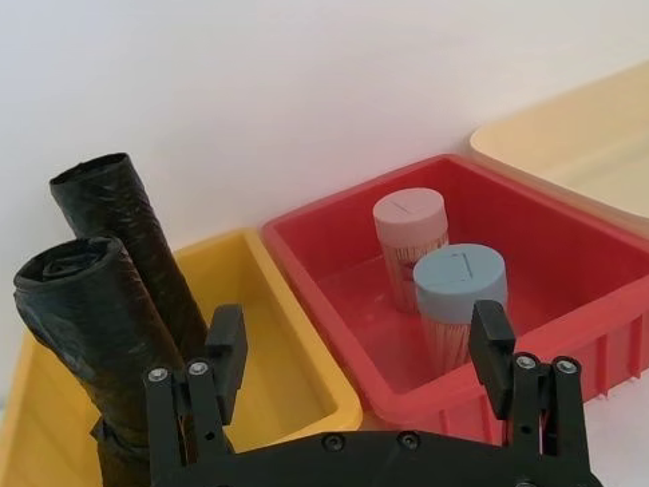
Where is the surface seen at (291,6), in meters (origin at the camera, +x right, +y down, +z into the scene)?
(-0.026, -0.185, 0.417)

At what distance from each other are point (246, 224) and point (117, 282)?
0.24 m

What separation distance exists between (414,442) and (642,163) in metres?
0.56

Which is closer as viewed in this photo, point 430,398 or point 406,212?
point 430,398

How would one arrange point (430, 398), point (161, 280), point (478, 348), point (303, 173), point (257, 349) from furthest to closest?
point (303, 173) > point (257, 349) > point (161, 280) > point (430, 398) > point (478, 348)

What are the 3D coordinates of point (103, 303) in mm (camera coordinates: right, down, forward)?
(-86, 23, 207)

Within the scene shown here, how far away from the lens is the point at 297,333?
11.45 inches

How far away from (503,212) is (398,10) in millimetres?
197

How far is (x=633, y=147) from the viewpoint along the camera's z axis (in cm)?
56.5

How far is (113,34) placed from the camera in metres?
0.38

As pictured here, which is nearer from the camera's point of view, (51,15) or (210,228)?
(51,15)

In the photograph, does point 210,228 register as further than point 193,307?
Yes

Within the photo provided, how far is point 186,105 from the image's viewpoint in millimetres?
409

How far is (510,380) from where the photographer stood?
0.484ft

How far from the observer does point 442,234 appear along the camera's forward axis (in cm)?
35.1

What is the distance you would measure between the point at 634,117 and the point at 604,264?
1.124 ft

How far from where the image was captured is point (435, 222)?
344mm

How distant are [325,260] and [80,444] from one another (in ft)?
0.74

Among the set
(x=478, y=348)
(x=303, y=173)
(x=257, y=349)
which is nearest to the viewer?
(x=478, y=348)

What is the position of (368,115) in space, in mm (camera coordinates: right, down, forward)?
(39, -111, 464)

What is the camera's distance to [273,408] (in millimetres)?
328

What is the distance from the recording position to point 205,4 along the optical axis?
1.297 feet

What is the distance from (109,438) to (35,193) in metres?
0.22
